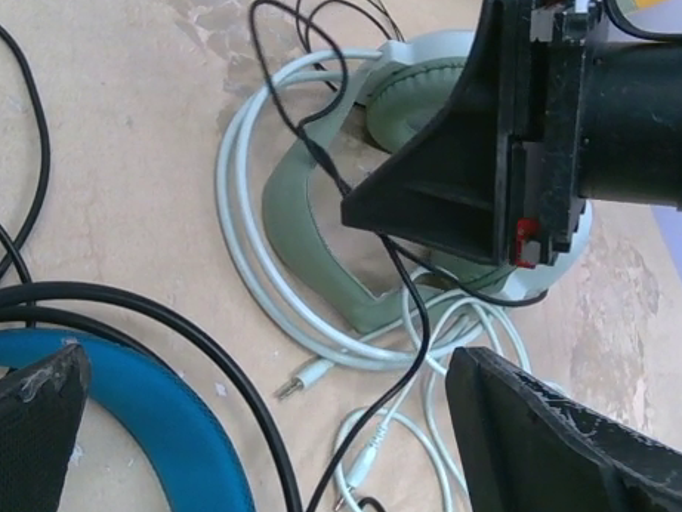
the spot at [499, 293] depth estimate: 36.0 centimeters.
camera depth of the spot at [123, 91]: 31.2 centimeters.
the spot at [345, 456] depth: 32.9 centimeters.
